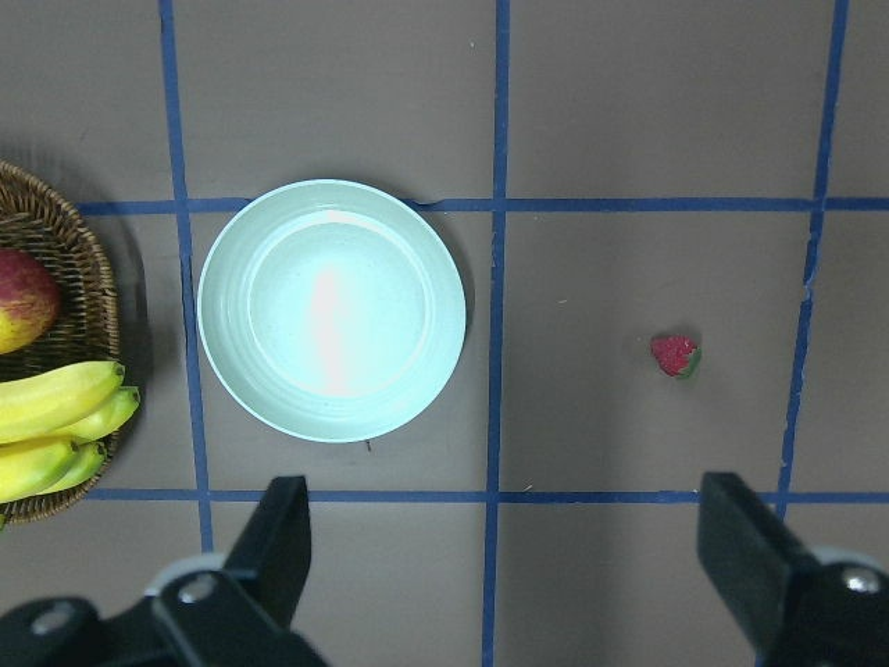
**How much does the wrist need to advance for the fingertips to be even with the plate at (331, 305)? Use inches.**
13.3 inches.

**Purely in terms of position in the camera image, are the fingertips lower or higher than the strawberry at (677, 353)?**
Lower.

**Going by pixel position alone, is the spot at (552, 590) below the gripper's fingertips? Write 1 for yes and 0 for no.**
1.

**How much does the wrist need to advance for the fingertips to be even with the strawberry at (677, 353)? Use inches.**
12.7 inches.

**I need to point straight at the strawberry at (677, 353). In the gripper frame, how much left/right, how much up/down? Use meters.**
Right by 0.145 meters, down by 0.044 meters.

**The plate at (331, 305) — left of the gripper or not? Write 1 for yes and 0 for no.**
1

